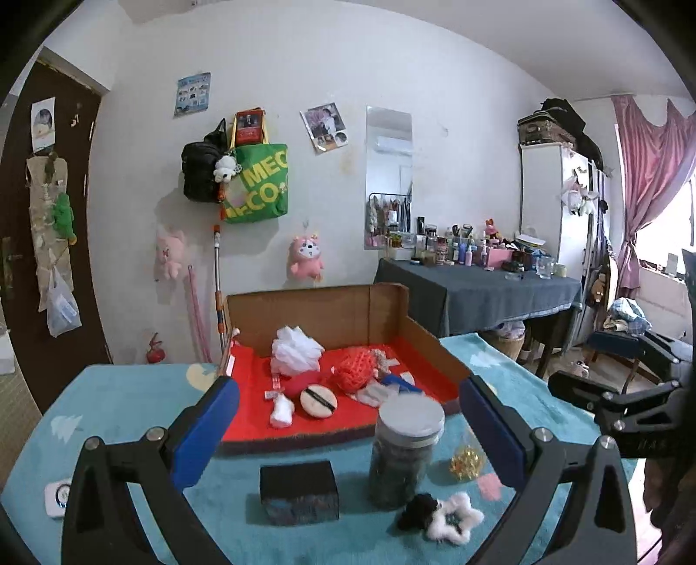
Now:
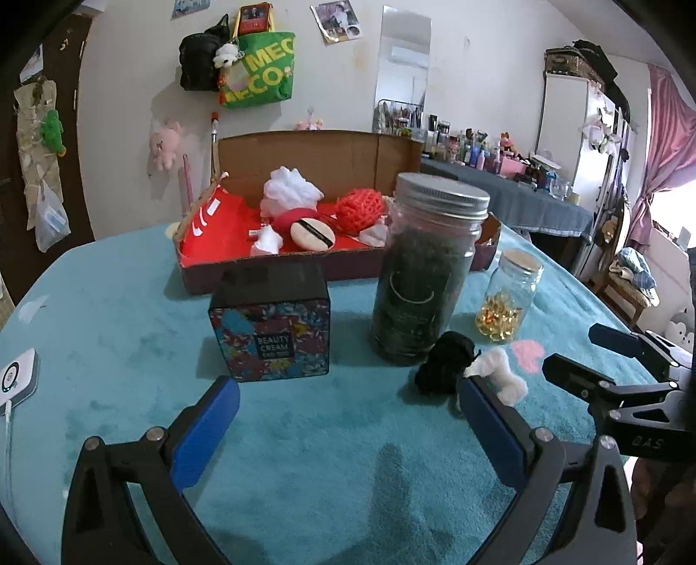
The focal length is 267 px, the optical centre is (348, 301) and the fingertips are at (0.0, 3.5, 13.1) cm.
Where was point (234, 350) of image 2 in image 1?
[276, 513]
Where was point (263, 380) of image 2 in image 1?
[295, 526]
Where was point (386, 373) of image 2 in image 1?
[378, 516]
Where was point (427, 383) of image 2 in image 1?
[405, 524]
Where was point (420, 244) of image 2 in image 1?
[396, 451]
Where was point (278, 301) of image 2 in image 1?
[306, 494]
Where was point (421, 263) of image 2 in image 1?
[397, 463]
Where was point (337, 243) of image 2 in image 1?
[339, 407]
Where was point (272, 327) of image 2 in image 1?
[302, 505]
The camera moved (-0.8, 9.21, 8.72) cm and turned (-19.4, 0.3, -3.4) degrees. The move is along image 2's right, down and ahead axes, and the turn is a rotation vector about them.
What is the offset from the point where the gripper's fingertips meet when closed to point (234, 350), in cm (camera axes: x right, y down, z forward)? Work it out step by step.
Match in image 1: (276, 513)
Lens distortion: too large to triangulate
Depth by eye: about 14.9 cm
Right of the camera: about -6.9 cm
Down from the camera: about 2.9 cm
Offset = (right, down, depth) - fingertips = (-6.9, 2.9, 14.9) - (0.0, 3.5, 13.1) = (-6.9, -0.6, 1.8) cm
Is that point where the fingertips would close? no
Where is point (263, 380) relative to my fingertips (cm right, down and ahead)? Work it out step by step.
Match in image 1: (295, 526)
Lens distortion: too large to triangulate
Depth by eye: about 17.1 cm
Right of the camera: about -5.8 cm
Down from the camera: about 5.4 cm
Offset = (right, down, depth) - fingertips = (-5.8, 5.4, 17.1) - (0.0, 3.5, 13.1) = (-5.8, 1.9, 4.0) cm
Is that point where the fingertips would close? no
